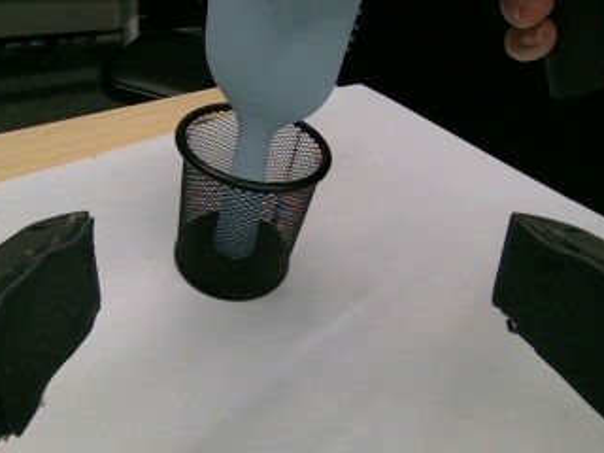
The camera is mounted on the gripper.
**Question:** At what distance from the camera does the cup located at (253, 255) appear? Tell me briefly.
**Answer:** Around 24.7 centimeters.

**Question:** Would you say the brush located at (276, 65) lies more than 50 centimeters from where the camera is?
**Answer:** No

**Question:** how far away is point (293, 31) from the camera in this shot
Tell me briefly.
**Answer:** 18.1 centimeters.

**Question:** What's the depth of point (284, 159) in this frame? Tell me briefly.
**Answer:** The camera is 27.7 centimeters from point (284, 159).

**Question:** Judging by depth only, is point (104, 21) nearer to the viewer than point (180, 265)?
**Answer:** No

**Question:** Point (59, 410) is less than 40 centimeters from camera, true?
**Answer:** Yes

